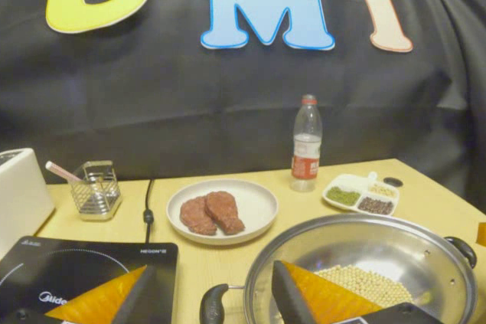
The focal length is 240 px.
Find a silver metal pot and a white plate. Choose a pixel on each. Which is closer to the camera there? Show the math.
Silver metal pot: at (377, 242), depth ≈ 27.1 cm
White plate: at (255, 198), depth ≈ 50.9 cm
Comparison: 27.1 < 50.9
Closer: silver metal pot
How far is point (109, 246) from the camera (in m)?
0.296
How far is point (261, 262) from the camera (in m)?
0.240
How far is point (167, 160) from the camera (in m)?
0.634
